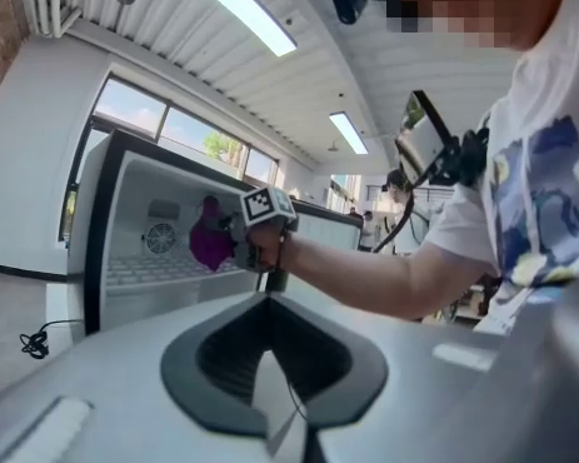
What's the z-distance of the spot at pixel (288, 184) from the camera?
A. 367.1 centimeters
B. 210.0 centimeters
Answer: A
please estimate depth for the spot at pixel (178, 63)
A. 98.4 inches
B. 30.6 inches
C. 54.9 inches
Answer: C
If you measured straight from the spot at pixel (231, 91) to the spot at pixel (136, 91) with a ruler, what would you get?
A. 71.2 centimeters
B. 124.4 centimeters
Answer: B
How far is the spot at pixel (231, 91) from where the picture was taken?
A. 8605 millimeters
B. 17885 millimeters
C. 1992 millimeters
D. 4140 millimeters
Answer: C
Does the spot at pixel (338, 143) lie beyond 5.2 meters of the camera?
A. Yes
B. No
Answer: B
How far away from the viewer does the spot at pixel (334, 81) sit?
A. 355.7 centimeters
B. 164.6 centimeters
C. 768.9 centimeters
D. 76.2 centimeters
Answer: B
